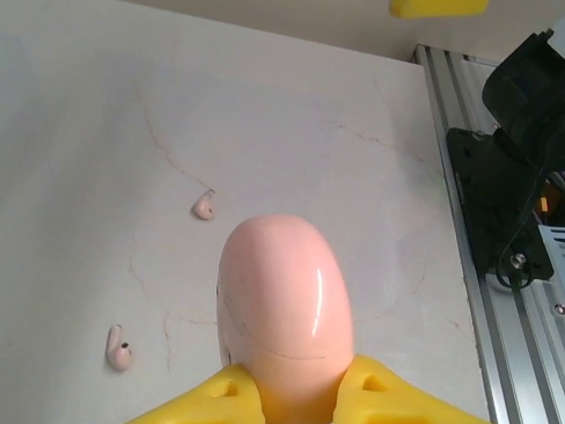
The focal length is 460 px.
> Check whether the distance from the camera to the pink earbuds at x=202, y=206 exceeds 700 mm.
no
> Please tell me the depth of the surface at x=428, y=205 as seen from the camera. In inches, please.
17.1 in
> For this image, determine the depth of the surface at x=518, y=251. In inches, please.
15.6 in
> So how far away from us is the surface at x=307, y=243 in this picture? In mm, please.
90 mm
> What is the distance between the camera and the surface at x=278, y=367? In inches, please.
3.1 in
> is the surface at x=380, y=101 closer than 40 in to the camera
yes
